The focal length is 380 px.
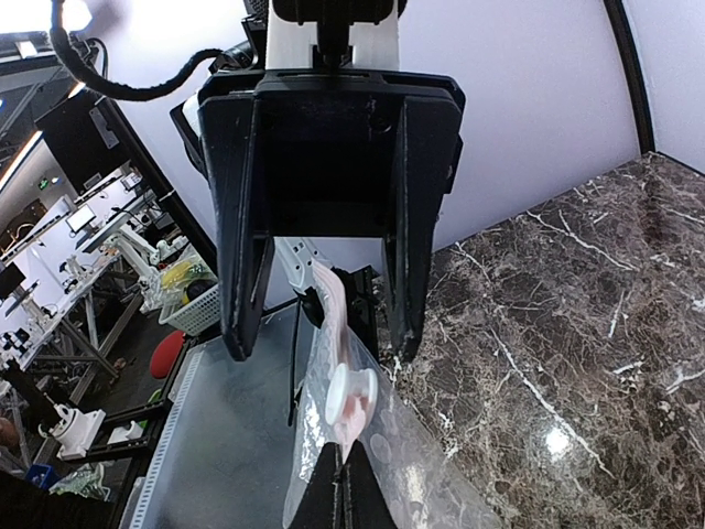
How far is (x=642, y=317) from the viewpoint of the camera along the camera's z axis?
14.86 inches

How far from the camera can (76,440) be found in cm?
71.7

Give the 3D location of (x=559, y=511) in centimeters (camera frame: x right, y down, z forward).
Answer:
(21.2, 24.1, 27.2)

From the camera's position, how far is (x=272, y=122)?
124mm

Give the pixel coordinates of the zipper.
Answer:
[336, 331]

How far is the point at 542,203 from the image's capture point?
2.252 feet

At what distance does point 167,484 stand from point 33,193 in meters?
4.338

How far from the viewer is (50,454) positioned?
214.8 centimetres

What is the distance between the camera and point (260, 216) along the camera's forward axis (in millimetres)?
126

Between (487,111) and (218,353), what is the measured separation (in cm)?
78.8

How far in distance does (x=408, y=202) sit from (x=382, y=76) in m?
0.062

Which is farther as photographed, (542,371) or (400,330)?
(542,371)

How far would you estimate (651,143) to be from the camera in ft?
2.038

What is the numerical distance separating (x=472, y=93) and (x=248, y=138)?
651mm

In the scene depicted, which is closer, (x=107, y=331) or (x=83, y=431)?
(x=83, y=431)

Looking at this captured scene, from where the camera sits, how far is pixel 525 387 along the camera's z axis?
1.346ft

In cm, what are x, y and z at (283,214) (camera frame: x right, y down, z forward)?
(-2.4, -2.1, 15.5)

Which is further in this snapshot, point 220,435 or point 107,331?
point 107,331
